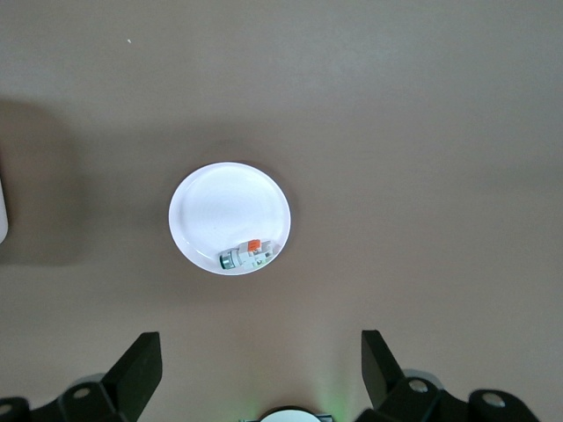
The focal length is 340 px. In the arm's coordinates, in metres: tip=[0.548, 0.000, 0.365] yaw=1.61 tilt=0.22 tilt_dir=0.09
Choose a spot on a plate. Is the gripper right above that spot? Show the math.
Plate: pixel (221, 207)
Where the gripper would land: (270, 171)
Gap right in the picture ≈ -0.077 m
Gap up in the picture ≈ -0.055 m
Picture right, in the arm's axes = (cos(yaw), sin(yaw)) = (cos(1.61), sin(1.61)) = (-0.039, 0.999)
Picture up, in the arm's axes = (-sin(yaw), cos(yaw)) = (-0.999, -0.039)
Move = gap right × picture right + gap up × picture up = -0.077 × (-0.039, 0.999) + (-0.055) × (-0.999, -0.039) = (0.058, -0.075) m
Goal = tip + move = (0.548, 0.000) + (0.058, -0.075) = (0.606, -0.075) m
Distance to move = √(0.058² + (-0.075)²) = 0.095 m
Lined up (within 0.02 m)? 0.095 ≥ 0.02, so no
